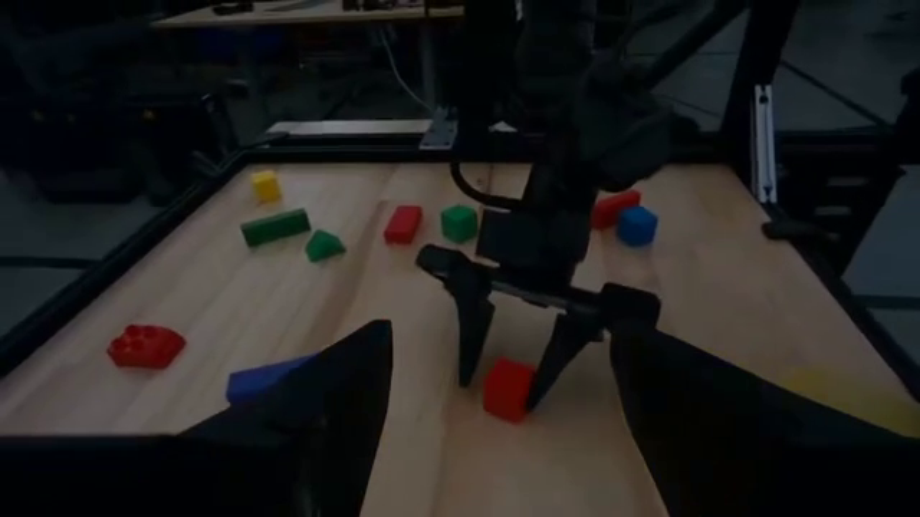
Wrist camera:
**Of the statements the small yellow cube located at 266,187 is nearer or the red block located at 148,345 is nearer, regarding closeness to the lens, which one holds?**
the red block is nearer

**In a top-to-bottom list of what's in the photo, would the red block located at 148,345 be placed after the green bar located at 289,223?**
yes

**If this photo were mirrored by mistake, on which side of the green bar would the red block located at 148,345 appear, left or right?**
right

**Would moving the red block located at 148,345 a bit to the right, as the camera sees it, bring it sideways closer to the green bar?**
yes

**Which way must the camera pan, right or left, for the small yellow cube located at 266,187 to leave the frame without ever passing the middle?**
right

